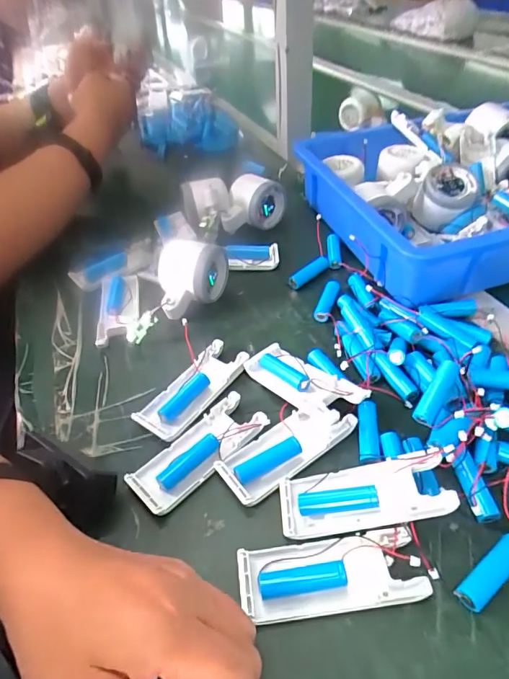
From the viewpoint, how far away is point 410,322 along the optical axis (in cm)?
38.6

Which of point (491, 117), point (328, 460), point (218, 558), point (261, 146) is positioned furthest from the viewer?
point (261, 146)

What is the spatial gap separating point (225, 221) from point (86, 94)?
1.272 ft

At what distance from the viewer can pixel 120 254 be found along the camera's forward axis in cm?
51.2

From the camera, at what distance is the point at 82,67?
650 millimetres

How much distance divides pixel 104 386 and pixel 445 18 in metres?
1.37

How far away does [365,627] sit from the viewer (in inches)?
9.59

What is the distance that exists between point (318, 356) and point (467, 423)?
126mm

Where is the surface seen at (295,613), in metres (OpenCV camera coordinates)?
(0.023, 0.155, 0.249)

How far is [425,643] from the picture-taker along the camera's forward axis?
23.6 cm

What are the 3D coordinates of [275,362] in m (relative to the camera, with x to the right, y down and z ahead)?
(0.018, 0.020, 0.366)

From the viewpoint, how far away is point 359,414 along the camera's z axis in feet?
1.08

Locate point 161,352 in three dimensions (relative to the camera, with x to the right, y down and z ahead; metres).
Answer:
(-0.089, 0.013, 0.418)

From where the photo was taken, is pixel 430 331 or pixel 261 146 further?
pixel 261 146

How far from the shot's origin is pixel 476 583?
9.73 inches

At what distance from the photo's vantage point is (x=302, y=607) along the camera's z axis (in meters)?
0.25

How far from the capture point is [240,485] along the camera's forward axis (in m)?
0.30

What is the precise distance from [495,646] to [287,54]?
2.233 ft

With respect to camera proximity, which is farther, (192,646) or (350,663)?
(350,663)

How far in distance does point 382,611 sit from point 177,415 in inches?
7.56

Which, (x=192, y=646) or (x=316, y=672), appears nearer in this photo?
(x=192, y=646)

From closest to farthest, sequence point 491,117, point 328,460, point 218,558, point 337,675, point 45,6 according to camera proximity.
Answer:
point 337,675 → point 218,558 → point 328,460 → point 491,117 → point 45,6

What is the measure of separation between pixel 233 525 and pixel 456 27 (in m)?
1.49
